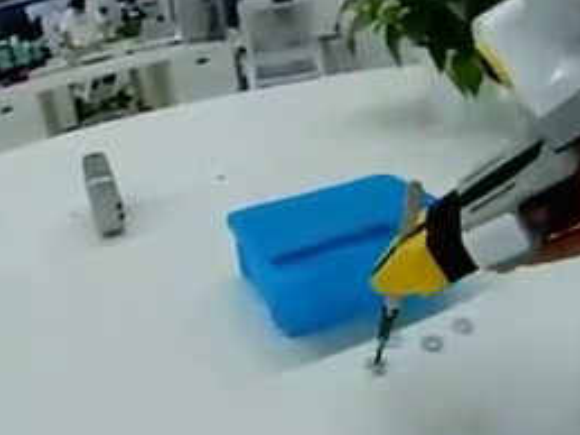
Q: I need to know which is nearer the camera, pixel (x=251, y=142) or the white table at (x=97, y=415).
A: white table at (x=97, y=415)
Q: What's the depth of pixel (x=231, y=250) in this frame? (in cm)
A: 45.0
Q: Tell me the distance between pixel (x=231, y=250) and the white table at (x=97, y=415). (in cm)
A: 21.9
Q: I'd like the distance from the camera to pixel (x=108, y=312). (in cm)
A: 36.7
